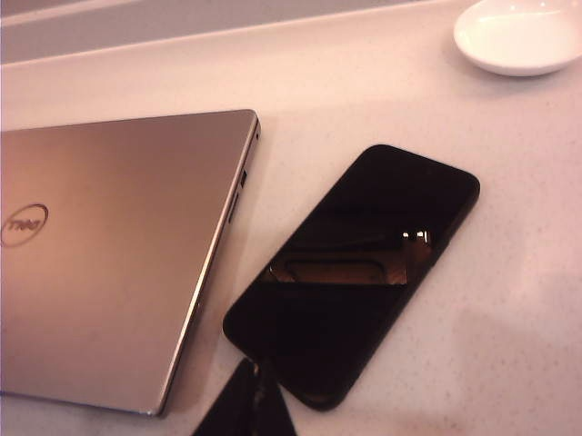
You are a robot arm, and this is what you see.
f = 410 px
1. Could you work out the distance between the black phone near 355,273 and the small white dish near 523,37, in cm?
24.5 centimeters
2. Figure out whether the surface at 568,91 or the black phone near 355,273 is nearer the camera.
I'd say the black phone near 355,273.
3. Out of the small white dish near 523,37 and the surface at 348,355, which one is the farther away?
The small white dish near 523,37 is the farther one.
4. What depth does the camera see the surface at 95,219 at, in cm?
Approximately 29.7 centimeters.
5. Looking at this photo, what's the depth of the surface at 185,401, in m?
0.223 meters.
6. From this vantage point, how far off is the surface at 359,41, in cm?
About 38.9 centimeters from the camera.
